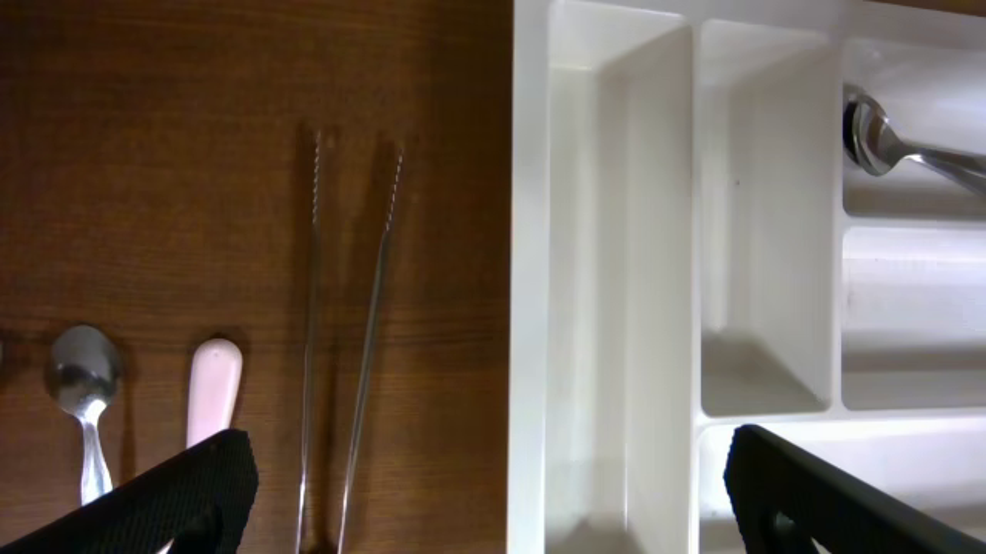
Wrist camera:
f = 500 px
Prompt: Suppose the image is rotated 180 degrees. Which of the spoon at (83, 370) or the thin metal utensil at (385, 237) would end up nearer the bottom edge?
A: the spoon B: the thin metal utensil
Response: B

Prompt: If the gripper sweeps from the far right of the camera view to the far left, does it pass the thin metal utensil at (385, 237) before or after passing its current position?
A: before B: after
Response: B

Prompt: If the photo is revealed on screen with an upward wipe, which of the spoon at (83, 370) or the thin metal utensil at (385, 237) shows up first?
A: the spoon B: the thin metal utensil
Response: A

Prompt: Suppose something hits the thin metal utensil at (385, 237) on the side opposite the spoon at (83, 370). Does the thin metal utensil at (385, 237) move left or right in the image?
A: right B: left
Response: B

